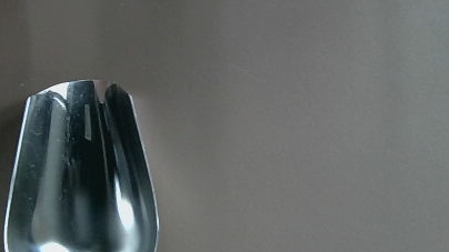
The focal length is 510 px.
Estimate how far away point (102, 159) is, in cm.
33.5
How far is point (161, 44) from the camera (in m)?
0.347
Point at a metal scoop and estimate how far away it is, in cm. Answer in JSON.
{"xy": [81, 228], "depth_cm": 33.1}
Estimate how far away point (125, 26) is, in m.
0.348
